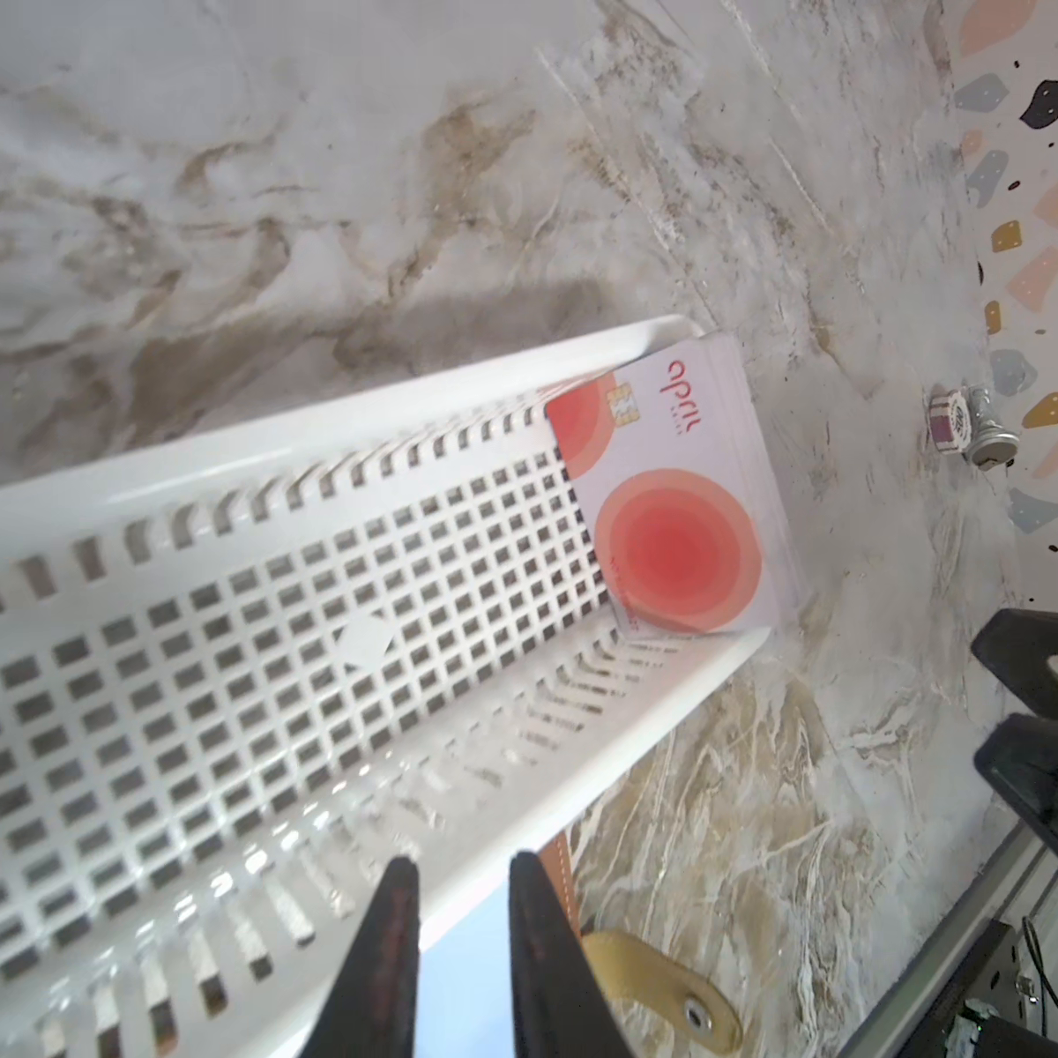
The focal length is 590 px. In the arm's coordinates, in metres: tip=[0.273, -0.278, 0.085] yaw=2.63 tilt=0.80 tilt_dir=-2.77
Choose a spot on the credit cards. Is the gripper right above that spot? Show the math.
Credit cards: at (670, 512)
Where the gripper would land: (305, 798)
Gap right in the image: about 0.107 m
Gap up in the image: about 0.075 m
Image right, in the arm's axes = (cos(yaw), sin(yaw)) = (cos(2.63), sin(2.63)) = (-0.872, 0.490)
Image up, in the arm's axes = (-sin(yaw), cos(yaw)) = (-0.490, -0.872)
Move = gap right * image right + gap up * image up = 0.107 * (-0.872, 0.490) + 0.075 * (-0.490, -0.872) = (-0.130, -0.013) m
Target = tip + move = (0.273, -0.278) + (-0.130, -0.013) = (0.143, -0.291) m
Distance to move = sqrt((-0.130)^2 + (-0.013)^2) = 0.131 m
Lined up (within 0.02 m)? 0.131 >= 0.02, so no
